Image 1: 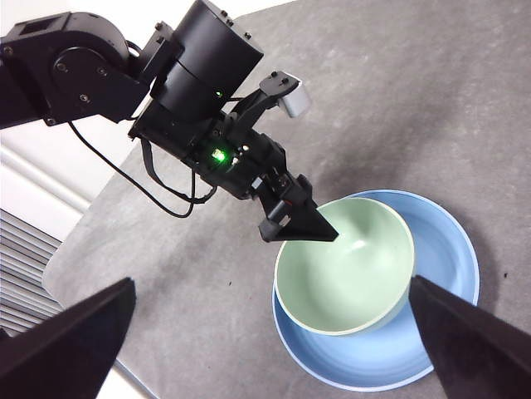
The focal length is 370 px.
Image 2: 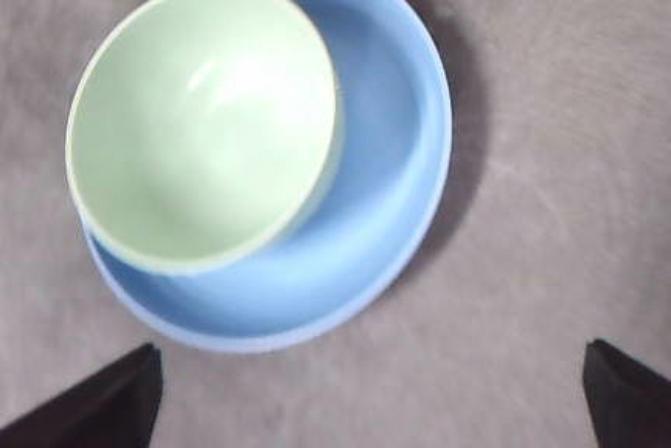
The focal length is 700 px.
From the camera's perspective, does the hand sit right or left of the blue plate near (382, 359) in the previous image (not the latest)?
left
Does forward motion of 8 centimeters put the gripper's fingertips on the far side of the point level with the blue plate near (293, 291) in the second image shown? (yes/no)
no
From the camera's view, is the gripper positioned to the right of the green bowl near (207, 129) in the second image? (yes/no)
yes
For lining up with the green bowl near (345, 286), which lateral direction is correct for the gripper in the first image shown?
right
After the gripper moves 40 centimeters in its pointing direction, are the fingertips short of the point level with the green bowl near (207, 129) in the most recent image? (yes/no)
no
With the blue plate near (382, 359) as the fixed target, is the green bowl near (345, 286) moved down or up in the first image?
down
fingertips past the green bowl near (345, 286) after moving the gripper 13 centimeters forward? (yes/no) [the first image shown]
no
